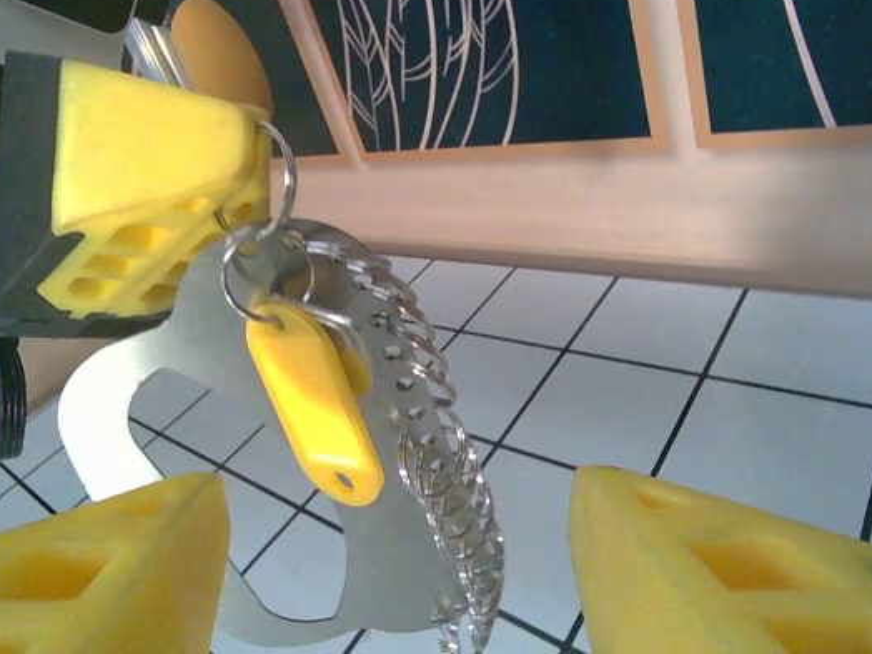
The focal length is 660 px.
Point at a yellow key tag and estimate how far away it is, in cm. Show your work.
Position in the image: (293, 353)
Edges: (280, 419), (366, 381)
Apparent span = sqrt((366 - 280)**2 + (419 - 381)**2) = 94 px
Physical span ~ 1.9 cm
Depth = focal length * physical span / apparent span = 660 * 1.9 / 94 = 13.3 cm
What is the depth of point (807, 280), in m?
0.475
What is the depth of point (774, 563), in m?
0.069
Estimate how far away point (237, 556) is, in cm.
43.1
